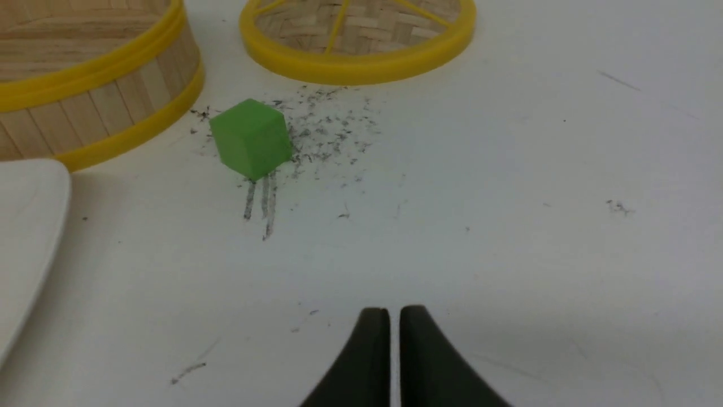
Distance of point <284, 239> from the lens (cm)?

about 29.7 cm

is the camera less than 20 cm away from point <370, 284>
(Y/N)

N

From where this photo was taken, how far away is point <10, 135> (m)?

about 0.322 m

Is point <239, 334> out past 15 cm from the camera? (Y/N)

Y

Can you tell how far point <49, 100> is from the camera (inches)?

about 12.5 in

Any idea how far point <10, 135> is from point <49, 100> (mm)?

about 36 mm

